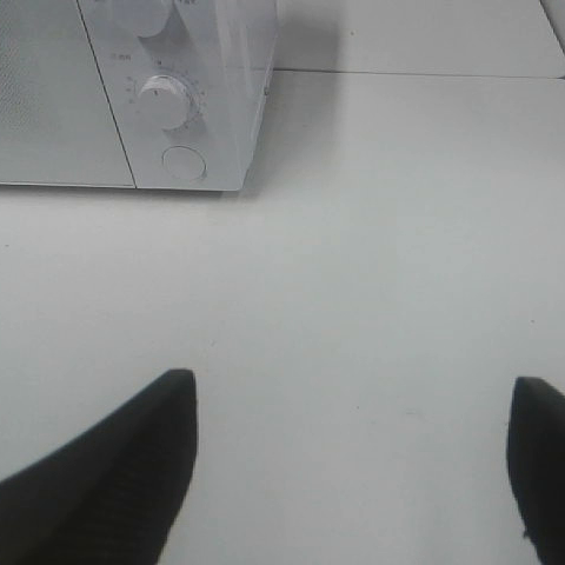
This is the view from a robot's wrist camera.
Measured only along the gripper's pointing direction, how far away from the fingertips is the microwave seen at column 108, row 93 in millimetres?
about 346 millimetres
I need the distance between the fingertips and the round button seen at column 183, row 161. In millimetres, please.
about 397 millimetres
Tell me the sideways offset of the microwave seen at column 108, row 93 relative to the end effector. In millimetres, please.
173 millimetres left
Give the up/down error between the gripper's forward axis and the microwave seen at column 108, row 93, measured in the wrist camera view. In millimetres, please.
33 millimetres up
